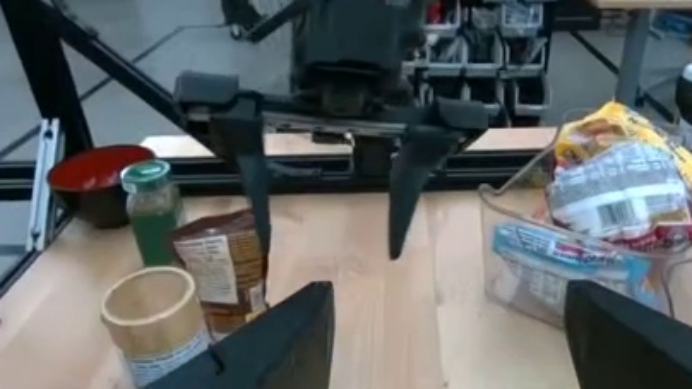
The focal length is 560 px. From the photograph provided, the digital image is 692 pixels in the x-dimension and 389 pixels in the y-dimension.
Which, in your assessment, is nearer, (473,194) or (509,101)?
(473,194)

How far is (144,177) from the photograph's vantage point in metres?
0.526

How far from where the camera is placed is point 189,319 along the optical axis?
1.207 feet

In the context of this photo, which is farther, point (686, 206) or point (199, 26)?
point (199, 26)

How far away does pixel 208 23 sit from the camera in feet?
14.916

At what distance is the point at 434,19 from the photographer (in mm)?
2210

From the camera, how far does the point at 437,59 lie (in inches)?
89.59

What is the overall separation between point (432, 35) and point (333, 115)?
2.005 meters

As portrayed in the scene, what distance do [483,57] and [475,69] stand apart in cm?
8.3

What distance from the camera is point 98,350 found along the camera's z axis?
0.488 metres

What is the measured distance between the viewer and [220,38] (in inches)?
166.52

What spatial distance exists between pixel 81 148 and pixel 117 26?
13.838ft

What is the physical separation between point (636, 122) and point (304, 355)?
538 mm

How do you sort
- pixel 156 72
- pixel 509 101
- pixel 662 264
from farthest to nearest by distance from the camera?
pixel 156 72 > pixel 509 101 > pixel 662 264

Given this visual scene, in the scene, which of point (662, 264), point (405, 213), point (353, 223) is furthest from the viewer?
point (353, 223)

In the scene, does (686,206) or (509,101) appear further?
(509,101)

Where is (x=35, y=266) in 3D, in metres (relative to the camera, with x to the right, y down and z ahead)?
(-0.323, 0.076, 0.605)

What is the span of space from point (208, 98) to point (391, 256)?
0.137 m

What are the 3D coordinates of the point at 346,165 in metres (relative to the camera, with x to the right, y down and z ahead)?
(0.003, -0.038, 0.729)

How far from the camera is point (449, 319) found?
485 mm

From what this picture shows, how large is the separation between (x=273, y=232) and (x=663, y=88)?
2865 mm

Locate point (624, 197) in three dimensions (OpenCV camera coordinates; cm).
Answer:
(23.2, 0.3, 44.1)

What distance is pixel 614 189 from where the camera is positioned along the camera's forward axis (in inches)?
17.60
